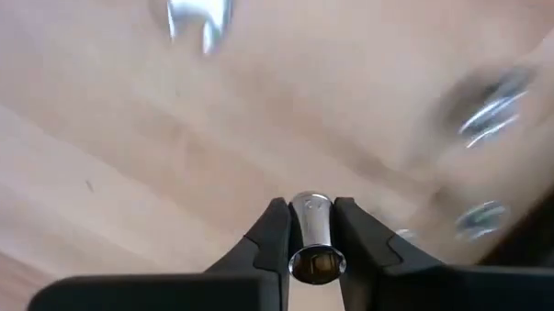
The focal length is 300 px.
Input: Distance from camera to point (113, 10) minus distance to point (324, 245): what is it?
Output: Roughly 7 cm
Input: At what distance from the camera does point (453, 8) appear?
Output: Roughly 15 cm
Input: Point (38, 117) is how far from the camera?
Output: Roughly 17 cm
Input: distance camera point (481, 147)
Output: Roughly 16 cm
Input: Checking: how far is point (100, 177) from my camera right now?
Output: Roughly 17 cm
Input: Depth of point (76, 192) from the viewer?
Output: Roughly 18 cm
